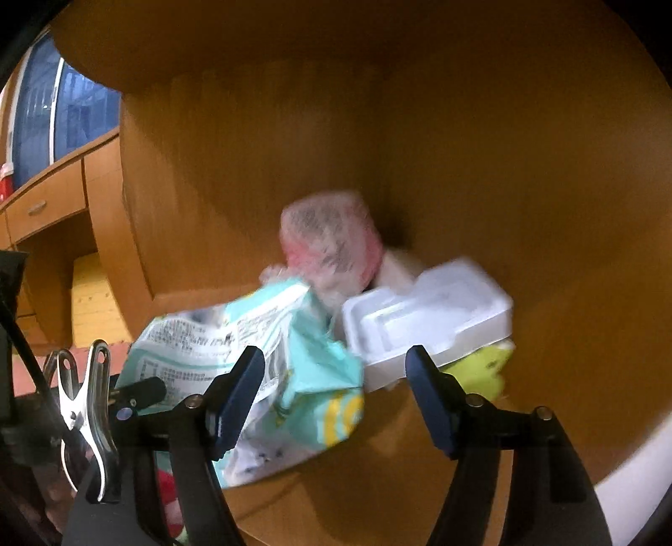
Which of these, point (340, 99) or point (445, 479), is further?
point (340, 99)

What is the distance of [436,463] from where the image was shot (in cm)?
13.3

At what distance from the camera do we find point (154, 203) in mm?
277

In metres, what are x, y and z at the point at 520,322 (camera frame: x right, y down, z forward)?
(0.141, 0.031, 0.161)

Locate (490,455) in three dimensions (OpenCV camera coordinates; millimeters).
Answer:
(40, 46, 47)

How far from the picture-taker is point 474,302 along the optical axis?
0.172 metres

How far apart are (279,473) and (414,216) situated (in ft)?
0.959

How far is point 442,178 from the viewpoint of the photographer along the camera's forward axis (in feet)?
0.771

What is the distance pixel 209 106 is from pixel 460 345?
368 millimetres

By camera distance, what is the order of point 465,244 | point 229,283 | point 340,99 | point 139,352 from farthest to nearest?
point 229,283 > point 340,99 > point 465,244 > point 139,352

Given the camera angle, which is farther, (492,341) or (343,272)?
(343,272)

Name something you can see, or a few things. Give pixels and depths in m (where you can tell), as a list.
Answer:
- yellow-green card (483, 370): 0.154 m
- white plastic tray (429, 319): 0.185 m
- teal bag (273, 357)

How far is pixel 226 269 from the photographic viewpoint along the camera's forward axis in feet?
1.104

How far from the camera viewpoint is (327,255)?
0.287m

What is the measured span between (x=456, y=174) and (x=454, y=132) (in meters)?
0.043

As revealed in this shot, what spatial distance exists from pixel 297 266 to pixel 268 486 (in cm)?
23.5

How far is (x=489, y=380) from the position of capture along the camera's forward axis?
152 mm

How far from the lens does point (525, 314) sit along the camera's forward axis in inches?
6.15
